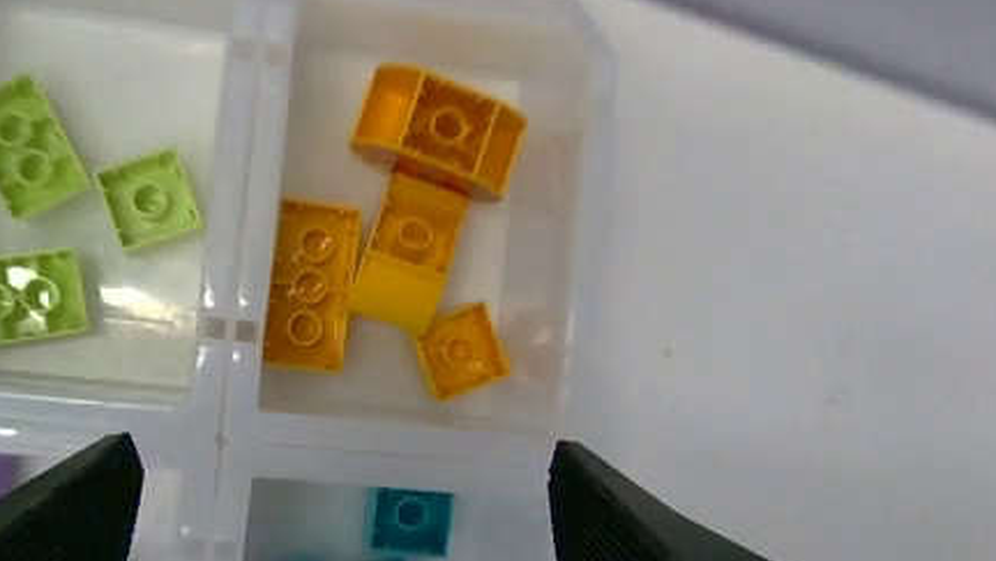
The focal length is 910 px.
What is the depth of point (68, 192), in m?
0.329
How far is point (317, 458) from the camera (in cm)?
29.0
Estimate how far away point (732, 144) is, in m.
0.389
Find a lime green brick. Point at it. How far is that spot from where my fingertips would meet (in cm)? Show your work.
Where the fingertips would meet: at (341, 452), depth ≈ 14.9 cm
Lime green brick: at (146, 190), depth ≈ 34.2 cm
Forward = object depth − fingertip depth = 34.2 − 14.9 = 19.3 cm
Right of the fingertips ≈ -8.2 cm
Down from the fingertips ≈ -7.6 cm
Distance = √(forward² + right² + down²) = √(19.3² + (-8.2)² + (-7.6)²) = 22.3 cm
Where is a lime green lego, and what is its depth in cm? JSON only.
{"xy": [14, 130], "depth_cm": 33.3}
